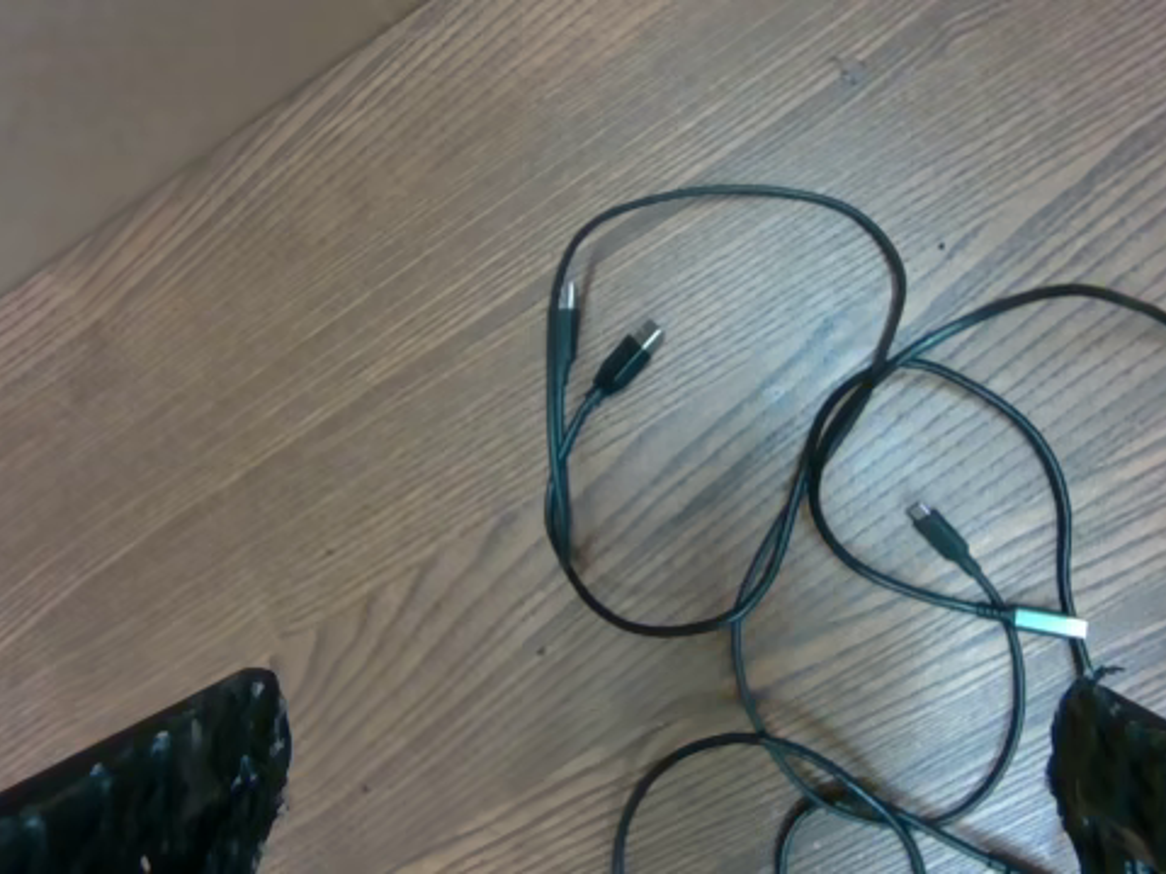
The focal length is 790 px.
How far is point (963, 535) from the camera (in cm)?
35.5
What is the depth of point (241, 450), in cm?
41.0
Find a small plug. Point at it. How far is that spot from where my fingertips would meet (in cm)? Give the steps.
Where the fingertips would meet: pixel (672, 717), depth: about 9.5 cm
Small plug: pixel (625, 362), depth: about 37.6 cm
Ahead = object depth - fingertip depth = 37.6 - 9.5 = 28.1 cm
Right of the fingertips: about -2.5 cm
Down from the fingertips: about -6.9 cm
Total distance = sqrt(ahead^2 + right^2 + down^2) = sqrt(28.1^2 + (-2.5)^2 + (-6.9)^2) = 29.0 cm
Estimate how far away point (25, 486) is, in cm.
42.9
